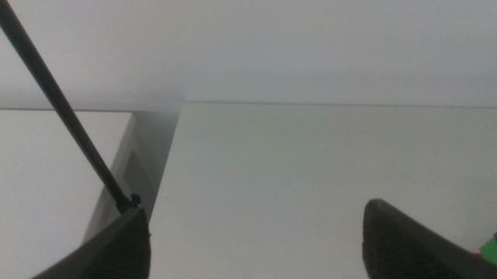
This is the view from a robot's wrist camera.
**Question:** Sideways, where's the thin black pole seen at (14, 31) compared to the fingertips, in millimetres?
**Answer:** Left: 217 millimetres

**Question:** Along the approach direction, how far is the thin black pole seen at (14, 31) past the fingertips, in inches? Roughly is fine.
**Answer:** 9 inches

